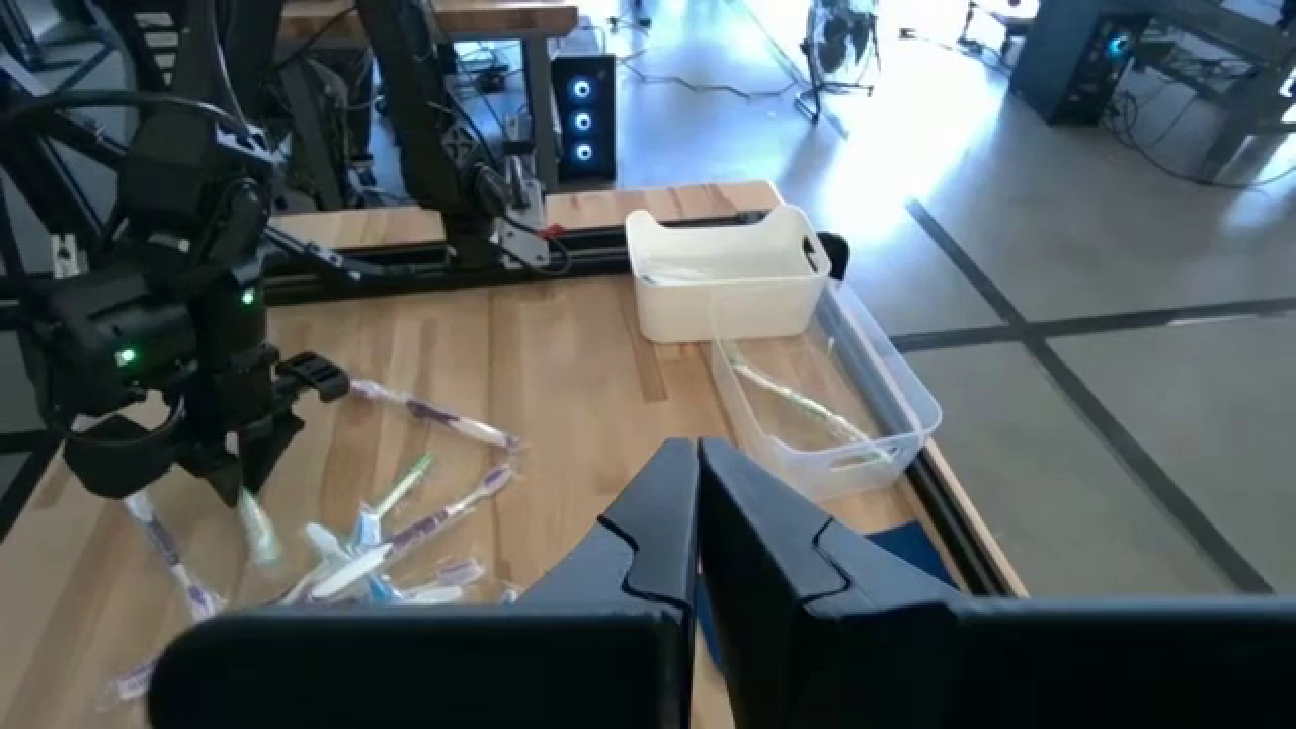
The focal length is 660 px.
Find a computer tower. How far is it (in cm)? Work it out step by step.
Location: (1068, 82)
Edge pixels: (1026, 38), (1118, 77)
Apparent span = √((1118 − 1026)² + (77 − 38)²) = 100 px
Real span ≈ 45.0 cm
Distance from the camera = focal length × real span / apparent span = 660 × 45.0 / 100 = 297.0 cm
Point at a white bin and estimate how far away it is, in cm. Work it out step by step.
Location: (839, 365)
Edge pixels: (739, 292), (885, 486)
Apparent span = √((885 − 739)² + (486 − 292)²) = 243 px
Real span ≈ 22.5 cm
Distance from the camera = focal length × real span / apparent span = 660 × 22.5 / 243 = 61.1 cm
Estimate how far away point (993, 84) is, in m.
3.442
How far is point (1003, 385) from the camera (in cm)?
181.3
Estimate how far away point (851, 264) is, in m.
2.226
